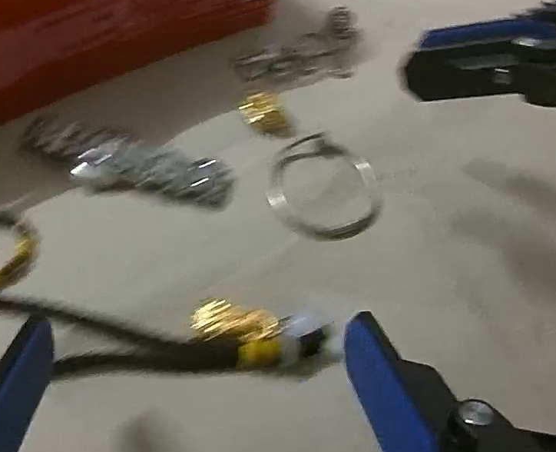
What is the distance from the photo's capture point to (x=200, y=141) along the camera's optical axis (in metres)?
0.199

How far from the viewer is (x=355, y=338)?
11.8 centimetres

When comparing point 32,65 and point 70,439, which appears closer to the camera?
point 70,439

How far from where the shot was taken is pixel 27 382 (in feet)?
0.286

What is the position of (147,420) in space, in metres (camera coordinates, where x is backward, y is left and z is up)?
(-0.132, 0.038, -0.061)

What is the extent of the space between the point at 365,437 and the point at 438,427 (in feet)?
0.230

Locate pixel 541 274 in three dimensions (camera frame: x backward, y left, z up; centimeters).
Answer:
(-18.7, -11.9, -2.3)

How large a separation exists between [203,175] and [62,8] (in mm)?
94

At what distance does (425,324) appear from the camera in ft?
0.544

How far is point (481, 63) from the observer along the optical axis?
137 millimetres

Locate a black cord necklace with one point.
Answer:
(183,356)

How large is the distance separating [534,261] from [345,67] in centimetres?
14.0

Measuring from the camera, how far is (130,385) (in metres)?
0.137

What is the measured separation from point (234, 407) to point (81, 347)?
0.175 ft

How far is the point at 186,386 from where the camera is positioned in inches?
5.55

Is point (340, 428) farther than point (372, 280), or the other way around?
point (372, 280)

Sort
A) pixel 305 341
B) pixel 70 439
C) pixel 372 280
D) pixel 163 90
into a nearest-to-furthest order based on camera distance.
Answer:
pixel 70 439 → pixel 305 341 → pixel 372 280 → pixel 163 90

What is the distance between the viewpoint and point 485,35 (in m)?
0.148
